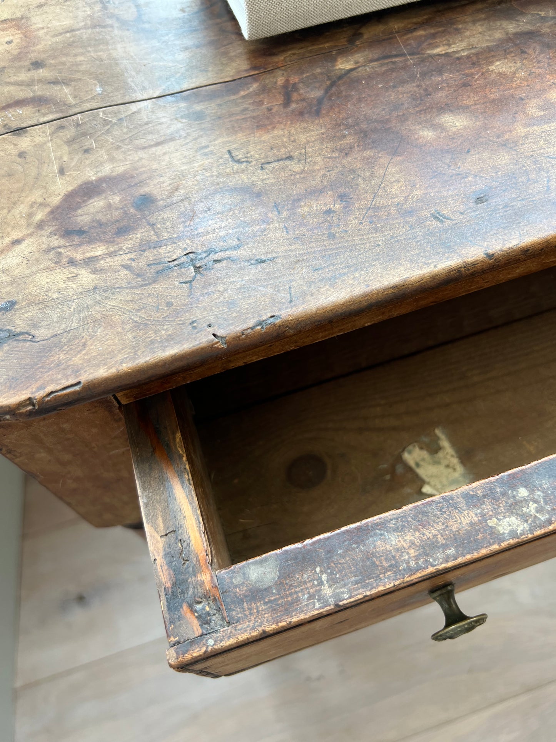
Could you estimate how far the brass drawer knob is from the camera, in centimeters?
Around 45.1 centimetres.
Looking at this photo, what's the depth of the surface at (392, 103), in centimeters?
Around 48.2 centimetres.
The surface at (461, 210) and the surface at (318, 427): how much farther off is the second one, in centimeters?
Around 13.8 centimetres.
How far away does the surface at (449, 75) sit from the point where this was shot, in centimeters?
Around 49.2 centimetres.
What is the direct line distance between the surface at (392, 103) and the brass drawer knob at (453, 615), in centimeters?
Around 29.2 centimetres.
